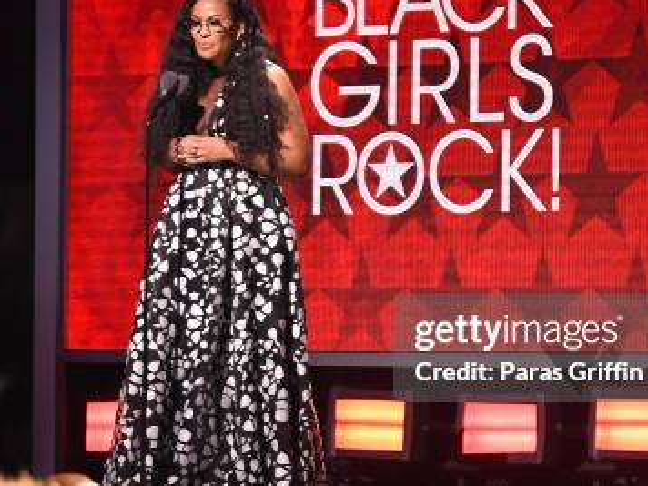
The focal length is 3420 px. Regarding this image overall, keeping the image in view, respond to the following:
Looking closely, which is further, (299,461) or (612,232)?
(612,232)

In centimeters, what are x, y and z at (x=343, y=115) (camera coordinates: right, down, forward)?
(7, -46, 1238)

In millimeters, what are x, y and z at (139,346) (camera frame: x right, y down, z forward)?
(-502, 282, 9279)

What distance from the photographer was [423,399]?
1219cm

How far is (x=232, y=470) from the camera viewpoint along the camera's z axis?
9017 millimetres

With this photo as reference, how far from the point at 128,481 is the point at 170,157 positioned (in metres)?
0.88

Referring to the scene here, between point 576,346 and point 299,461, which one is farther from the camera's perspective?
point 576,346

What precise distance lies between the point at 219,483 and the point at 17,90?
4218 millimetres

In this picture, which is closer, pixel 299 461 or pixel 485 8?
pixel 299 461

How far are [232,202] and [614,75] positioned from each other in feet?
10.3

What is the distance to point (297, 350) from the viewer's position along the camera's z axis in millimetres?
9041

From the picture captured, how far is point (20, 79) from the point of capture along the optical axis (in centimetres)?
1300

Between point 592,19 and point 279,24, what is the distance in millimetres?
1270

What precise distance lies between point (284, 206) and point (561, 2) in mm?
3075

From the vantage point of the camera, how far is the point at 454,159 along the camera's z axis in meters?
12.2

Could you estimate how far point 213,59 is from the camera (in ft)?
29.9

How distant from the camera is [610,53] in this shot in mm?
11904

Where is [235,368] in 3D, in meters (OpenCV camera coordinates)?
(-0.23, 0.33, 9.02)

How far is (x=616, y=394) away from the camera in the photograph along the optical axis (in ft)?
38.8

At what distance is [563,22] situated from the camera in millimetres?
11973

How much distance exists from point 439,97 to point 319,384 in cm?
116
